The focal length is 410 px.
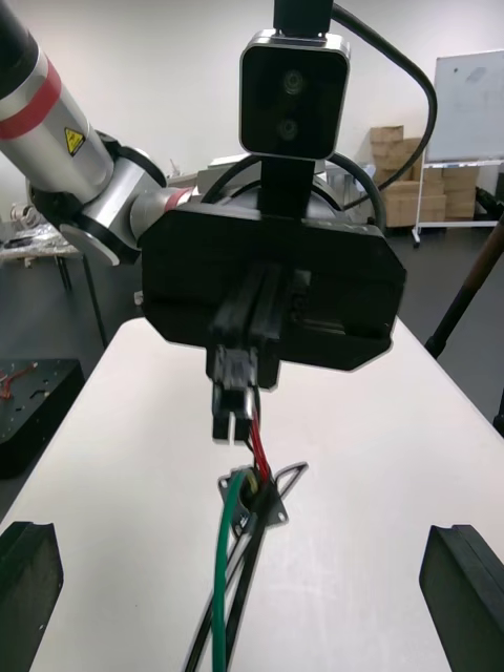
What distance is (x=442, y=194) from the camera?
4.607 m

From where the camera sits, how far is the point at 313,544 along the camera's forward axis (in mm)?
480

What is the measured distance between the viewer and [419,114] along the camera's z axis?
4501 mm

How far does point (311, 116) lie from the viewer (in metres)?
0.174

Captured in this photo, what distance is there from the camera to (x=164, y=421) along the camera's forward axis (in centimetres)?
71.6

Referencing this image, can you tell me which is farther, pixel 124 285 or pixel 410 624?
pixel 124 285

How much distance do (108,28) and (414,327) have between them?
4.113m

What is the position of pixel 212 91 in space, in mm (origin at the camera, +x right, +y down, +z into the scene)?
(-355, -2597, 4331)

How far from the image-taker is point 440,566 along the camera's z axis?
0.299ft

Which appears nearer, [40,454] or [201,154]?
[40,454]

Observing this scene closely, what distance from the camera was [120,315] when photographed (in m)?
3.143

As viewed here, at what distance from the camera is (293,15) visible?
163 millimetres

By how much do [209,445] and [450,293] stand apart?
311.0cm

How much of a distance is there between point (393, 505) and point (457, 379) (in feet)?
6.148

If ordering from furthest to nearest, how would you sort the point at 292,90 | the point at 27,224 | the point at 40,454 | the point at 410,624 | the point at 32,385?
1. the point at 27,224
2. the point at 32,385
3. the point at 40,454
4. the point at 410,624
5. the point at 292,90

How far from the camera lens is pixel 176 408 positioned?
29.50 inches

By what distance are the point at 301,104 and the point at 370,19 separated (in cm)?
506.9

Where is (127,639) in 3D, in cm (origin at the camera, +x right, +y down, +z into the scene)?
(-11.6, 29.5, 39.8)

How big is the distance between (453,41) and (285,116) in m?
5.317

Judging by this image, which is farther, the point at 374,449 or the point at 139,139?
the point at 139,139

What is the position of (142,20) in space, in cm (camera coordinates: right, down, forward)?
(-102.8, -313.6, 403.6)

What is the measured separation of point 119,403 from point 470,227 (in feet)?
17.626

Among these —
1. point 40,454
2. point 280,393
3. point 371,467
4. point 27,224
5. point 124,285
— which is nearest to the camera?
point 371,467
